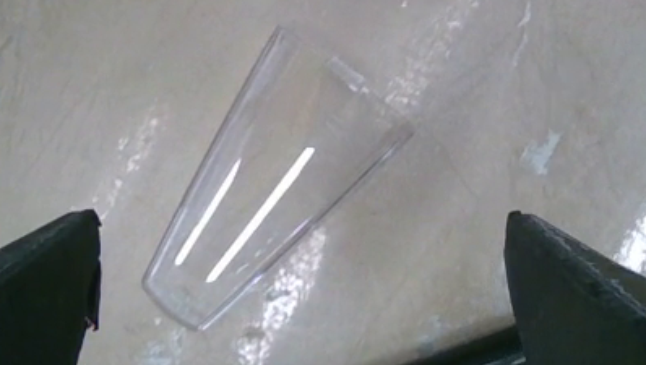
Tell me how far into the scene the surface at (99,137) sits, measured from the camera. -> In this image, the depth of the surface at (99,137) is roughly 34.4 cm.
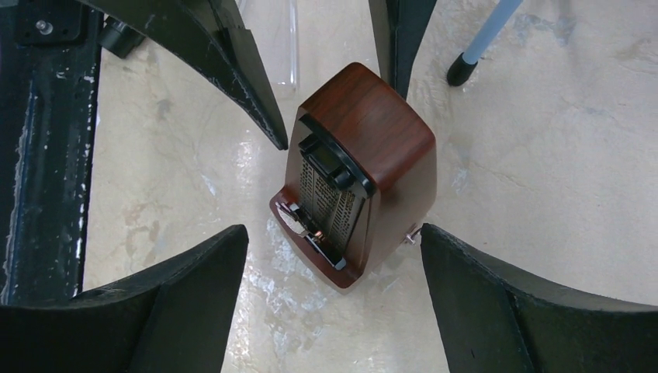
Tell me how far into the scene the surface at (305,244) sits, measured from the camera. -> In this image, the depth of the surface at (305,244) is roughly 22.9 cm.
